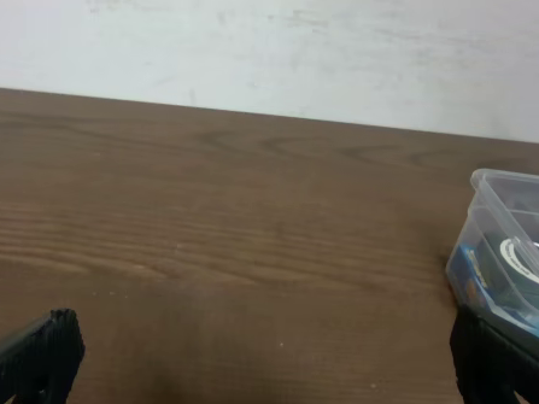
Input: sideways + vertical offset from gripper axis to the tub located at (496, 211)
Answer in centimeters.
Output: right: 17.0 cm, then down: 6.5 cm
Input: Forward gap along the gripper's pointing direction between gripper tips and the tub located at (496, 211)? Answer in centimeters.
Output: about 17.1 cm
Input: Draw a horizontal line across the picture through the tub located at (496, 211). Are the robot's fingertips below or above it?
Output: below
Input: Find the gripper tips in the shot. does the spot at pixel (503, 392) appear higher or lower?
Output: lower
